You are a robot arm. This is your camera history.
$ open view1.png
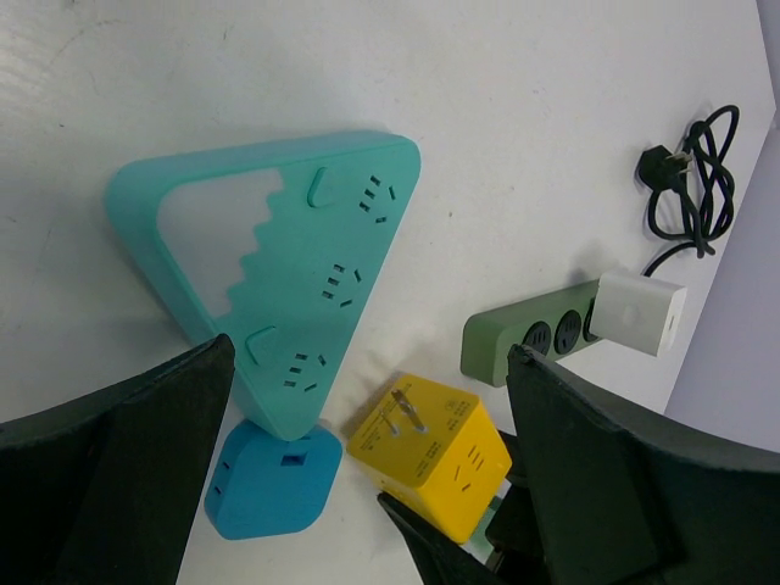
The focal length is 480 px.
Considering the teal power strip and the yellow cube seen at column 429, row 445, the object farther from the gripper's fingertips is the yellow cube.
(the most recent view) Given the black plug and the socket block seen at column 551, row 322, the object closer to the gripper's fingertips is the socket block.
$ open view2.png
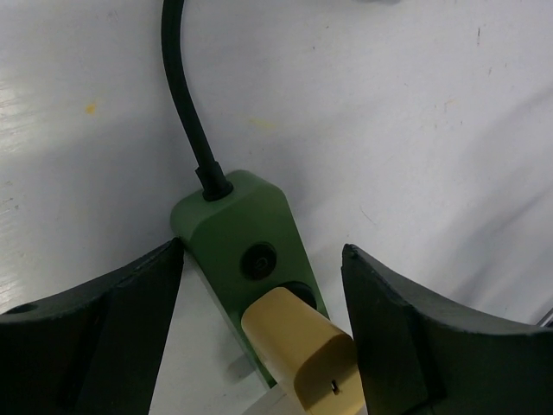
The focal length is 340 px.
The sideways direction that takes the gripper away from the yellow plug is left.
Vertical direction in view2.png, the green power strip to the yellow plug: down.
